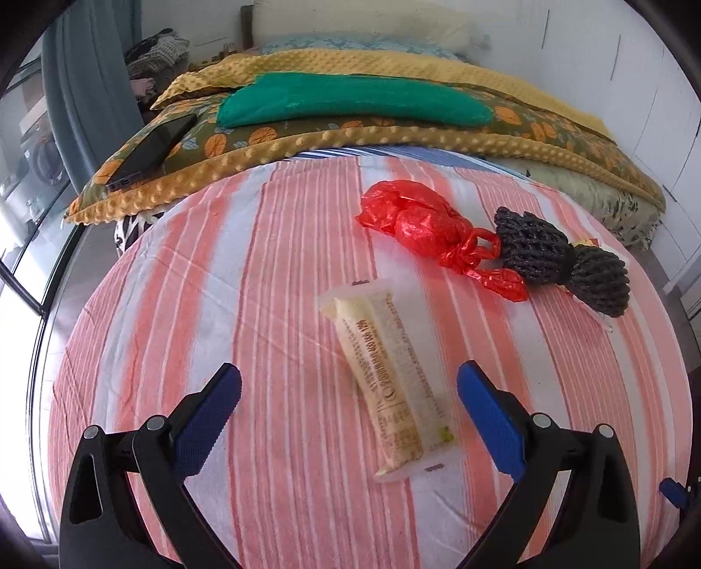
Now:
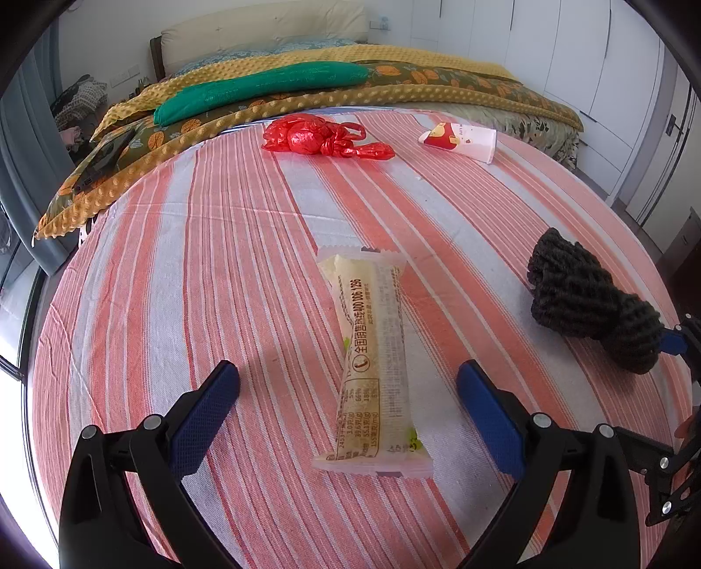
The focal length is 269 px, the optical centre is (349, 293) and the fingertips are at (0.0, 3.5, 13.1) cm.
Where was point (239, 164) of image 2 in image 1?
[319, 235]
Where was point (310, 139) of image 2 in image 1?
[429, 241]
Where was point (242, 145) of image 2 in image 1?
[327, 196]
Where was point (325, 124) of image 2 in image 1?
[452, 221]
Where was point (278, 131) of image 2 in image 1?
[384, 206]
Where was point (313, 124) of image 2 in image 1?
[438, 219]
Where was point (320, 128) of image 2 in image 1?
[445, 228]
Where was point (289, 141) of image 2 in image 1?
[398, 229]
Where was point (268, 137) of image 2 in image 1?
[368, 210]
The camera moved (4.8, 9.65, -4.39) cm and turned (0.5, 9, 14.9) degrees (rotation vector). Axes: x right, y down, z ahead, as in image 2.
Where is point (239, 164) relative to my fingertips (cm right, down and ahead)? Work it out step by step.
In image 1: (319, 235)
Lens distortion: too large to triangulate
Estimated depth ~ 22.1 cm
Right of the camera ~ -10.5 cm
Down from the camera ~ -12.3 cm
Offset = (right, down, depth) - fingertips = (-10.5, -12.3, 22.1) - (0.0, 3.5, 13.1) = (-10.5, -15.8, 9.0) cm
Between the fingers? no
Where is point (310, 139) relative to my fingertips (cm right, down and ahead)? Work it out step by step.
In image 1: (429, 241)
Lens distortion: too large to triangulate
Estimated depth ~ 20.6 cm
Right of the camera ~ -3.5 cm
Down from the camera ~ -13.5 cm
Offset = (right, down, depth) - fingertips = (-3.5, -13.5, 20.6) - (0.0, 3.5, 13.1) = (-3.5, -17.0, 7.5) cm
Between the fingers? no
